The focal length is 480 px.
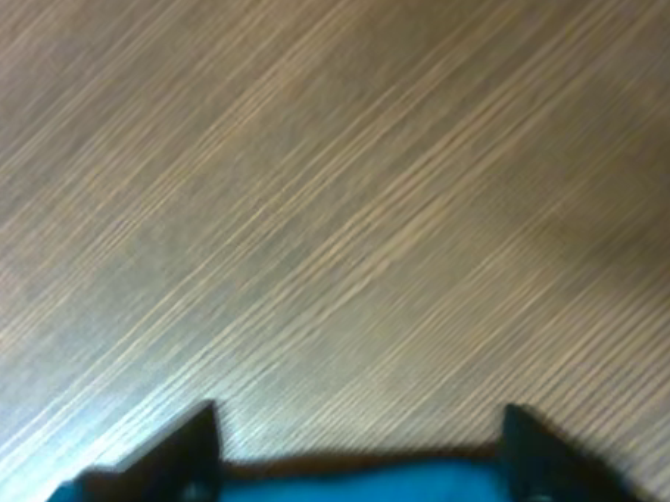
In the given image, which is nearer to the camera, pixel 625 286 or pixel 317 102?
pixel 625 286

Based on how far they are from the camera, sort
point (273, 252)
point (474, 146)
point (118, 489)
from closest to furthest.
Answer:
point (118, 489) → point (474, 146) → point (273, 252)

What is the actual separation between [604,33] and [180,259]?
0.653 feet

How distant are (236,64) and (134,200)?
7.9 centimetres

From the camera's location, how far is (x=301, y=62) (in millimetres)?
211

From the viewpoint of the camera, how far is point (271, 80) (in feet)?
0.705

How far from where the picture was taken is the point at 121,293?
0.743 ft

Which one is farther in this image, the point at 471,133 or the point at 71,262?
the point at 71,262

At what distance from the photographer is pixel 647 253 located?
0.164 m

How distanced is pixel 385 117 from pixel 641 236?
10.9 cm

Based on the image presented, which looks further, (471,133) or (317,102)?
(317,102)

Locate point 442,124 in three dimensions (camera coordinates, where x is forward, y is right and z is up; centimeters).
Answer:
(19.1, 4.4, 5.1)

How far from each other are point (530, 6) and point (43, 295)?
254 mm

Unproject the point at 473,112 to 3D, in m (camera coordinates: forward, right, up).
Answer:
(0.187, 0.056, 0.056)

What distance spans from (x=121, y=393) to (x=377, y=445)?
118 mm

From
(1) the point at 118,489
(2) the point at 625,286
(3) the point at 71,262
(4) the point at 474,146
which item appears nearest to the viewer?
(1) the point at 118,489

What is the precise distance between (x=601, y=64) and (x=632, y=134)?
0.030 m

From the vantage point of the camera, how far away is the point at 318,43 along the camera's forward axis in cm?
21.0

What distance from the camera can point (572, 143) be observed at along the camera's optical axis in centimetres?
17.5

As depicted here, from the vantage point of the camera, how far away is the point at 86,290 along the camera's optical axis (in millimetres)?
232

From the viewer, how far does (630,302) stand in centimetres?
16.4

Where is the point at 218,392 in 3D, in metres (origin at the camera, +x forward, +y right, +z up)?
(0.208, -0.049, -0.060)

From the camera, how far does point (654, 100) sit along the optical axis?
0.168 meters
